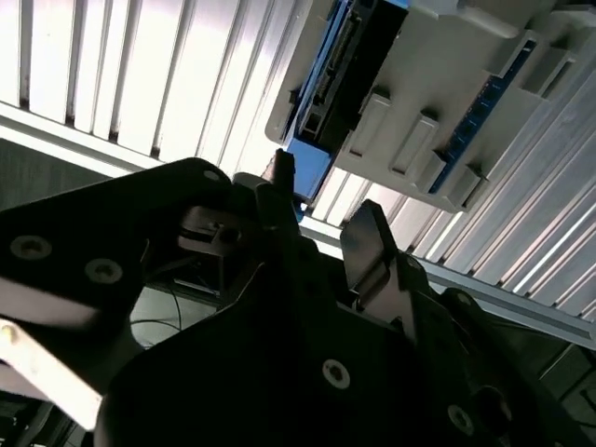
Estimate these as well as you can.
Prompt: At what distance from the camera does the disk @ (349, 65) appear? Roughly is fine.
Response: 16 cm

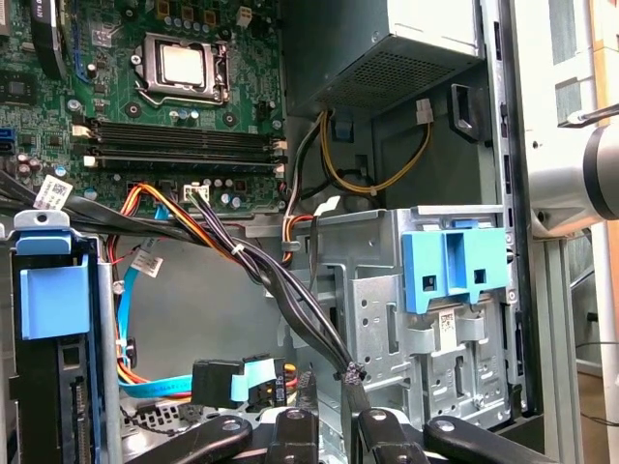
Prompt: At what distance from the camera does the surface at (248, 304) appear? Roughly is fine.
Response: 34 cm

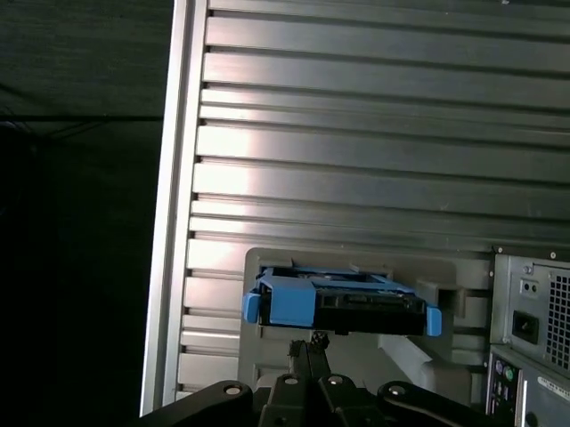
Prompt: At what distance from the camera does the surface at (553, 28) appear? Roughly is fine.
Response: 37 cm

